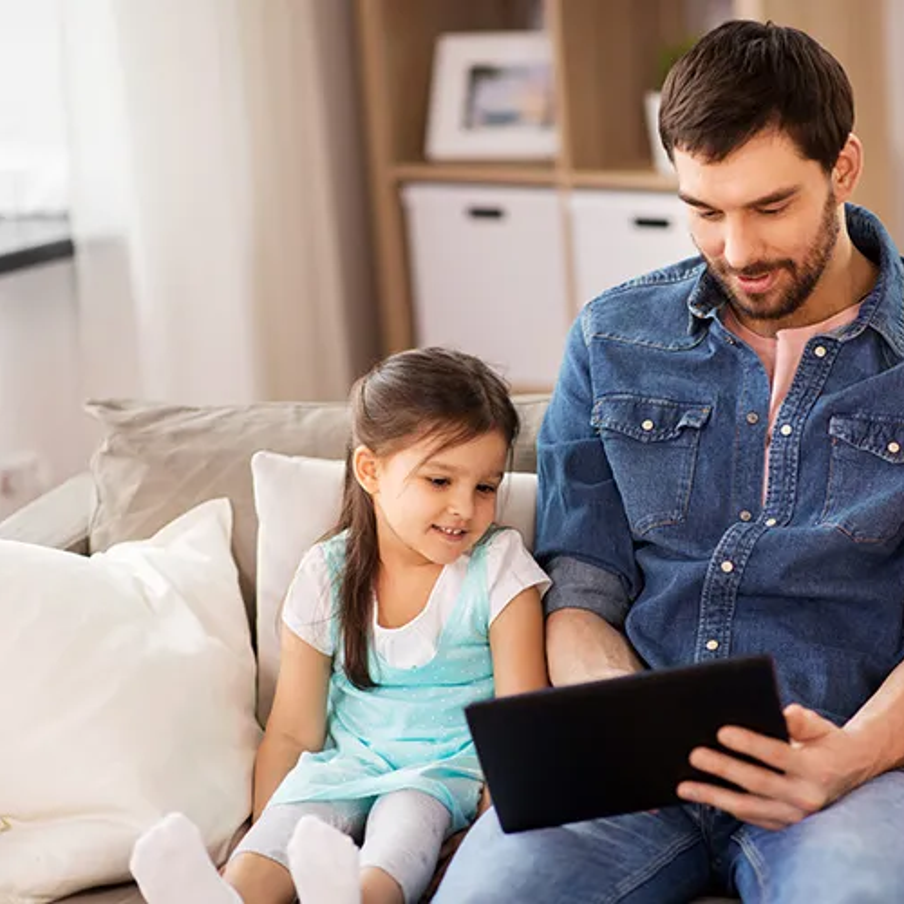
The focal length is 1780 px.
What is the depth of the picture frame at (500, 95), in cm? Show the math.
Edges: (429, 95), (555, 95)
Physical size ≈ 25.8 cm
Size in pixels = 555 - 429 = 126 px
Depth = focal length × physical size / size in pixels = 1780 × 25.8 / 126 = 364.5 cm
